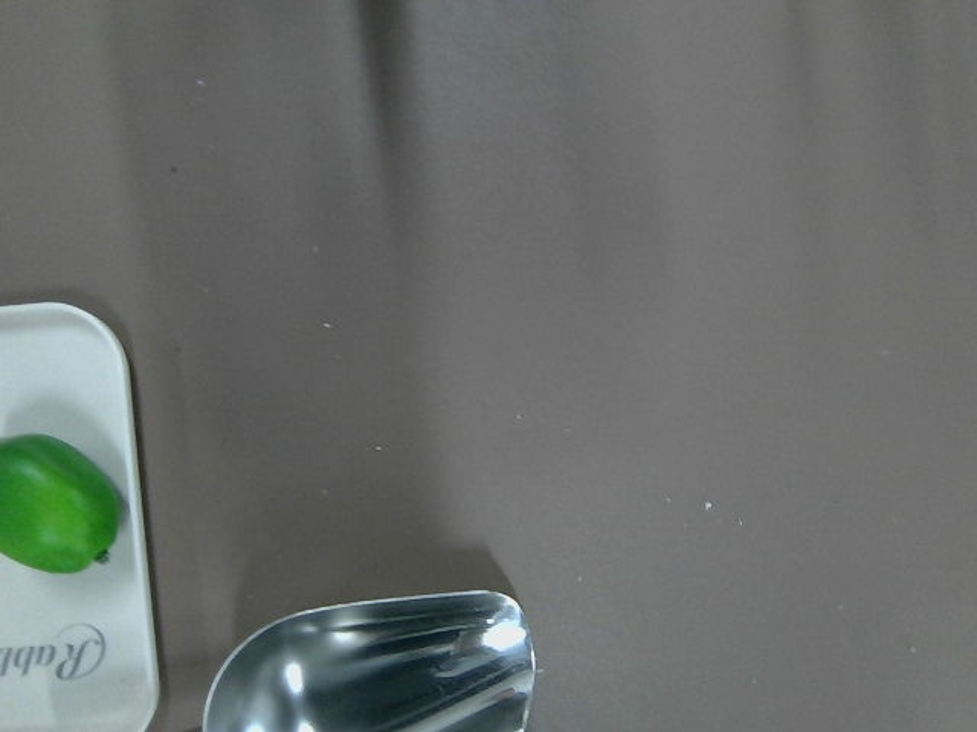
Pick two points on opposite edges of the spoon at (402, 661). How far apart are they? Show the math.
Actual size ≈ 14.0 cm
Edges: (225, 661), (533, 661)
Size in the image = 533 - 225 = 308 px
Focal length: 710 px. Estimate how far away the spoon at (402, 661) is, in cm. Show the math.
Distance = focal length * actual size / size in the image = 710 * 14.0 / 308 = 32.3 cm
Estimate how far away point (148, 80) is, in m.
0.340
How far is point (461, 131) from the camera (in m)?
0.336
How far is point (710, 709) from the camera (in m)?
0.342
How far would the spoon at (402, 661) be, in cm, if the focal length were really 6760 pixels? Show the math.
Distance = focal length * actual size / size in the image = 6760 * 14.0 / 308 = 307.3 cm
